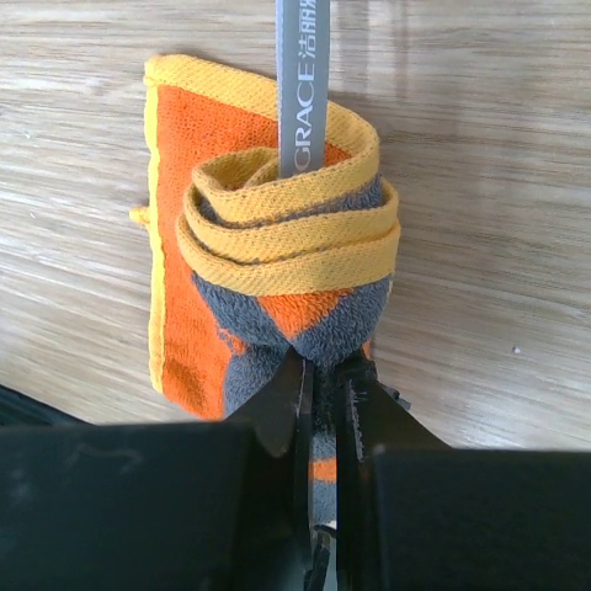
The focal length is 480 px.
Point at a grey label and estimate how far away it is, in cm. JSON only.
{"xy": [303, 19], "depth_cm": 9.8}
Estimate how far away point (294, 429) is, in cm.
8.0
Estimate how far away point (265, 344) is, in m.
0.130
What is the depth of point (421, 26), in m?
0.116
